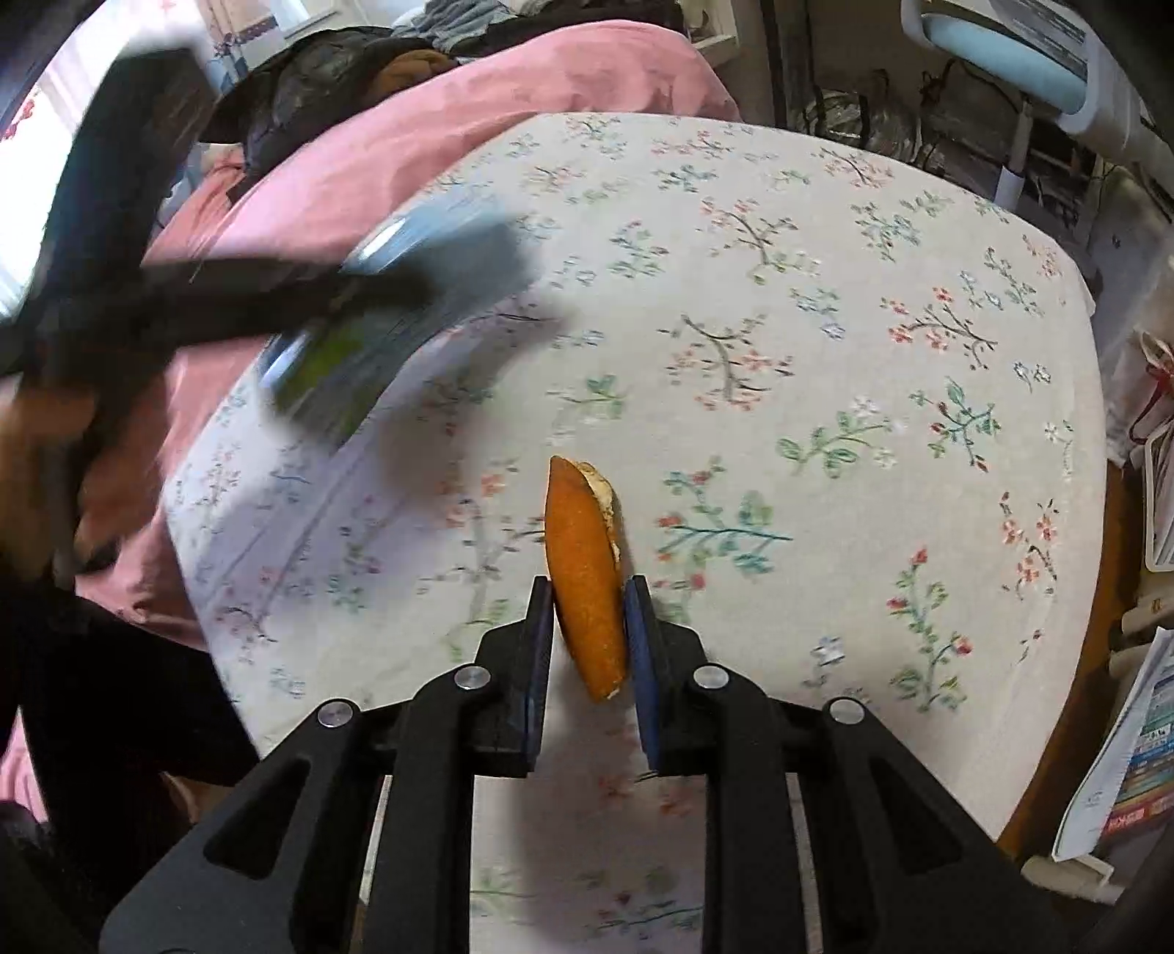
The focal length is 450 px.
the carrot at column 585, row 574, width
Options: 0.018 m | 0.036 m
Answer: 0.018 m
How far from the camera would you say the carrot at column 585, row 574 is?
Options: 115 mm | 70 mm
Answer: 115 mm
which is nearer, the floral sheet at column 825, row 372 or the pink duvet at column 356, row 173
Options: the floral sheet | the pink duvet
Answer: the floral sheet
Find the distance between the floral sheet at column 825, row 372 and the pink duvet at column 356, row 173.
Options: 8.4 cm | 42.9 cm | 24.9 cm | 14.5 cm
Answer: 42.9 cm
